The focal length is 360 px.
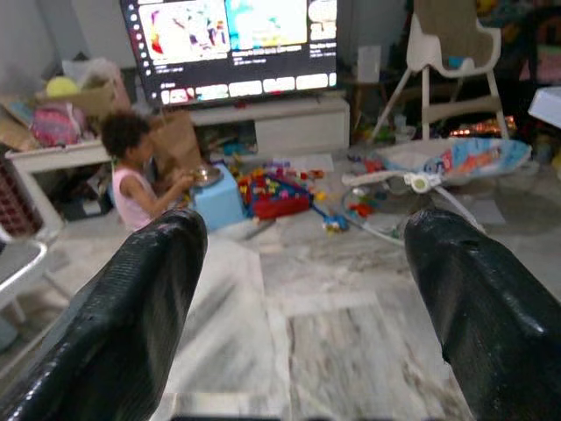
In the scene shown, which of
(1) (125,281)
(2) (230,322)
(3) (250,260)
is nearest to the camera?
(1) (125,281)

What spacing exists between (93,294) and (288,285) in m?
1.244

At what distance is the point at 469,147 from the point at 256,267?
987 mm

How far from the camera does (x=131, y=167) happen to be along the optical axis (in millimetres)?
1439

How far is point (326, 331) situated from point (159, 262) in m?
1.102

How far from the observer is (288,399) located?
935 millimetres

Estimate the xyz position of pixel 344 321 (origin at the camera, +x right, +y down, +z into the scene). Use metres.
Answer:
(0.196, 0.343, 1.129)

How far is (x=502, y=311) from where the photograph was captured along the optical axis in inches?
2.43

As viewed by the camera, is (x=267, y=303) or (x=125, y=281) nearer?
(x=125, y=281)

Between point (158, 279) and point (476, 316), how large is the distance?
61 mm

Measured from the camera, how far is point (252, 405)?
929mm

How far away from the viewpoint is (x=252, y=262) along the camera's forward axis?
1402 mm

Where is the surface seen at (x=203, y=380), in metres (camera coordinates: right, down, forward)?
(-0.221, 0.467, 0.998)

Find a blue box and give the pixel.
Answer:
[218, 196]

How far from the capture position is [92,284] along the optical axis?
64mm

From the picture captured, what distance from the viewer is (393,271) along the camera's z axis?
129.8 centimetres

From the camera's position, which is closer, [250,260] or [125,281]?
[125,281]

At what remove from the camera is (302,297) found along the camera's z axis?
1225 mm
